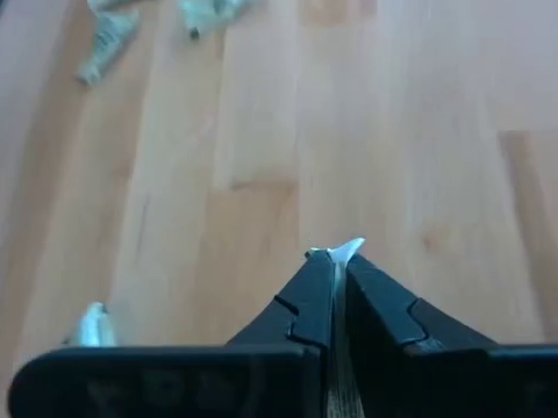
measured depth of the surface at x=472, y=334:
60 millimetres
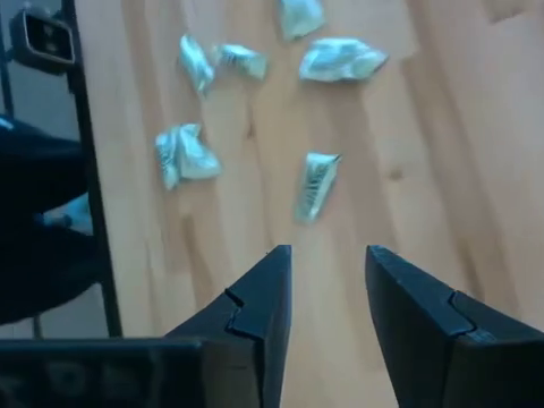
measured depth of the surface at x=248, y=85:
295 millimetres
